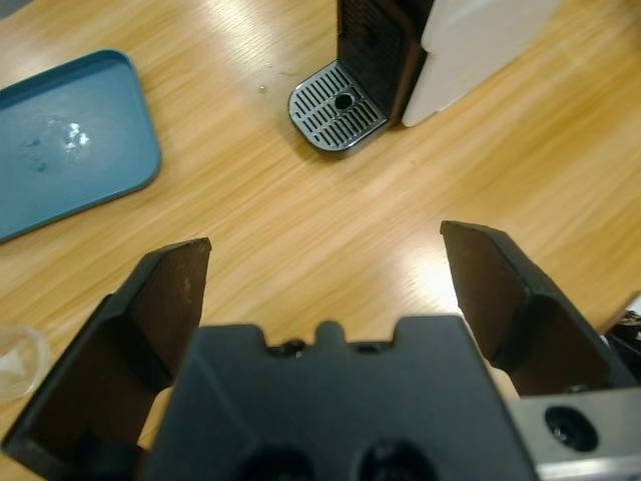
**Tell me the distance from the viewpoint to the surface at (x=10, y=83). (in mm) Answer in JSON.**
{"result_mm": 317}

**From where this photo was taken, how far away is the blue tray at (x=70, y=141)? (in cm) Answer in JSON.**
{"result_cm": 30.5}

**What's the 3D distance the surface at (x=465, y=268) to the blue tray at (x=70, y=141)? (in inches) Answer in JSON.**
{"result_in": 15.5}

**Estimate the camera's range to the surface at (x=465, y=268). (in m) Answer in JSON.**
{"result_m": 0.107}

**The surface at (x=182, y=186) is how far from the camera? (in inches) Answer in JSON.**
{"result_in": 11.9}

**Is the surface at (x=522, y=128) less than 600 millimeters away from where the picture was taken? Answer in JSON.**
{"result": true}

